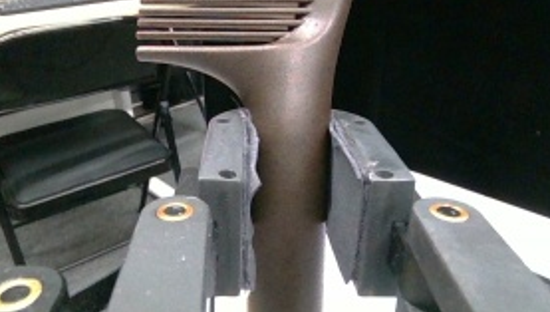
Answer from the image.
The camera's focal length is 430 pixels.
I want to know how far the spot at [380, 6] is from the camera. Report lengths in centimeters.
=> Approx. 117 cm.
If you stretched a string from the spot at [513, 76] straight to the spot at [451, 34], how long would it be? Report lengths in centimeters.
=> Approx. 17 cm.
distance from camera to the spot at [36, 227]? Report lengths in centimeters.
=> Approx. 149 cm.
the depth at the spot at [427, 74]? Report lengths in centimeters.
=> Approx. 112 cm.
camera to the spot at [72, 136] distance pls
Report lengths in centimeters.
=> Approx. 116 cm.
